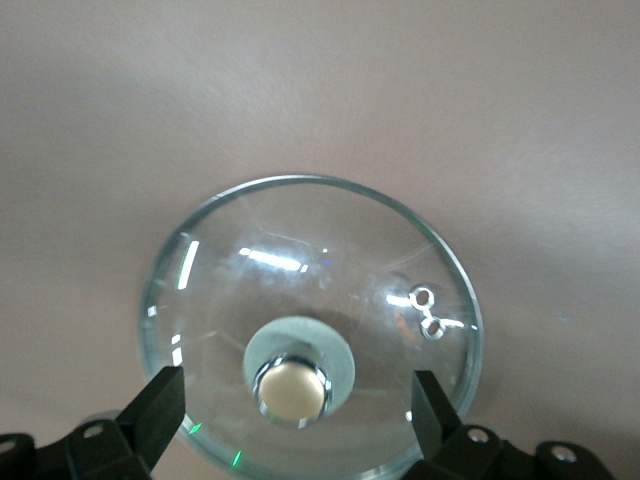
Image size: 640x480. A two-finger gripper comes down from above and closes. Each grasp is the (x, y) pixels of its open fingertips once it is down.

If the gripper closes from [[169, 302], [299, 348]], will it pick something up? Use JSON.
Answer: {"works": false, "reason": "finger_hits_object"}

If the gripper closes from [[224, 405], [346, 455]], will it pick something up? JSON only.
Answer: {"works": false, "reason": "misses"}

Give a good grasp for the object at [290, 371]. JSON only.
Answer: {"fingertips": [[235, 351], [364, 375]]}

